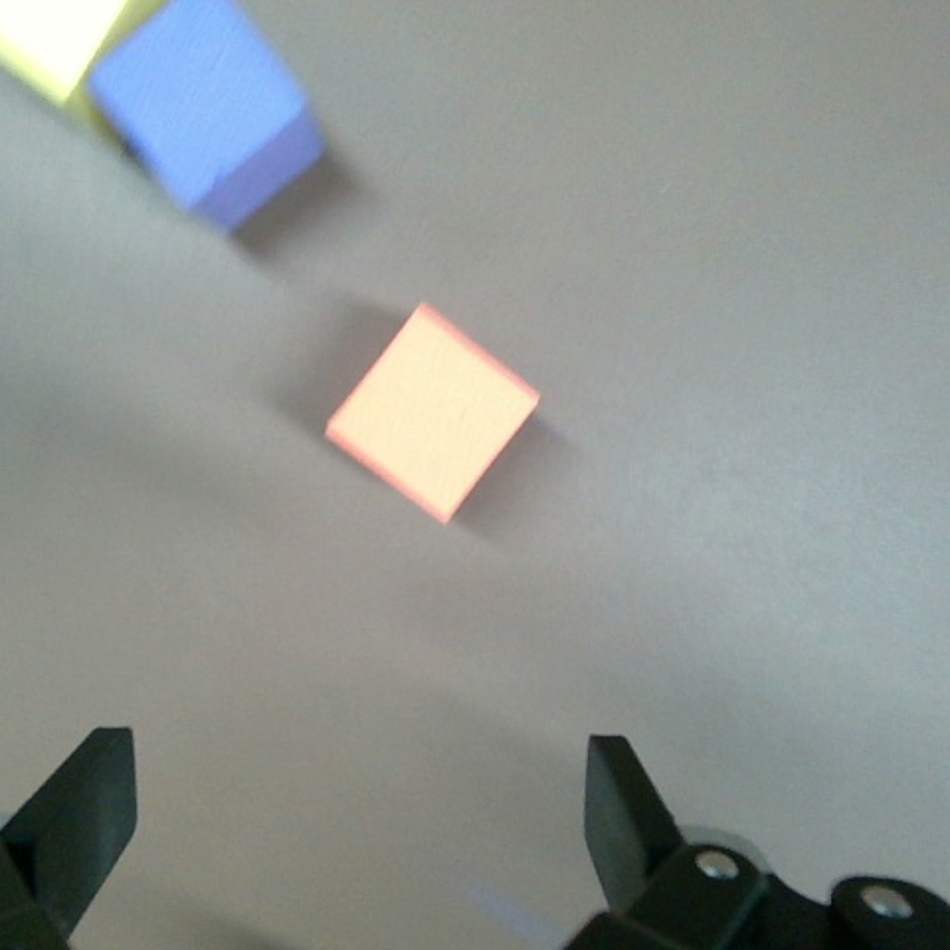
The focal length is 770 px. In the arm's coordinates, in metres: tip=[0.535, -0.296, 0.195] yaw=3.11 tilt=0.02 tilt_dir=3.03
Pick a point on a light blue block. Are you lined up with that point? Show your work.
Light blue block: pixel (198, 97)
Going straight down, the gripper lands at: (382, 577)
Gap right in the picture ~ -0.062 m
Gap up in the picture ~ 0.193 m
Picture right, in the arm's axes = (cos(yaw), sin(yaw)) = (cos(3.11), sin(3.11)) = (-1.000, 0.032)
Picture up, in the arm's axes = (-sin(yaw), cos(yaw)) = (-0.032, -1.000)
Move = gap right * picture right + gap up * picture up = -0.062 * (-1.000, 0.032) + 0.193 * (-0.032, -1.000) = (0.056, -0.195) m
Target = tip + move = (0.535, -0.296) + (0.056, -0.195) = (0.591, -0.491) m
Length of the move = sqrt(0.056**2 + (-0.195)**2) = 0.203 m
Lined up (within 0.02 m)? 0.203 >= 0.02, so no
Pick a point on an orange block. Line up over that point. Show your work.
Orange block: pixel (436, 406)
Going straight down, the gripper lands at: (382, 577)
Gap right in the picture ~ 0.024 m
Gap up in the picture ~ 0.079 m
Picture right, in the arm's axes = (cos(yaw), sin(yaw)) = (cos(3.11), sin(3.11)) = (-1.000, 0.032)
Picture up, in the arm's axes = (-sin(yaw), cos(yaw)) = (-0.032, -1.000)
Move = gap right * picture right + gap up * picture up = 0.024 * (-1.000, 0.032) + 0.079 * (-0.032, -1.000) = (-0.027, -0.078) m
Target = tip + move = (0.535, -0.296) + (-0.027, -0.078) = (0.508, -0.374) m
Length of the move = sqrt((-0.027)**2 + (-0.078)**2) = 0.083 m
Lined up to begin with (within 0.02 m)? 0.083 >= 0.02, so no
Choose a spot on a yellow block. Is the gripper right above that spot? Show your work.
Yellow block: pixel (50, 40)
Going straight down, the gripper lands at: (382, 577)
Gap right in the picture ~ -0.115 m
Gap up in the picture ~ 0.214 m
Picture right, in the arm's axes = (cos(yaw), sin(yaw)) = (cos(3.11), sin(3.11)) = (-1.000, 0.032)
Picture up, in the arm's axes = (-sin(yaw), cos(yaw)) = (-0.032, -1.000)
Move = gap right * picture right + gap up * picture up = -0.115 * (-1.000, 0.032) + 0.214 * (-0.032, -1.000) = (0.108, -0.218) m
Target = tip + move = (0.535, -0.296) + (0.108, -0.218) = (0.643, -0.514) m
Length of the move = sqrt(0.108**2 + (-0.218)**2) = 0.243 m
Lined up (within 0.02 m)? 0.243 >= 0.02, so no
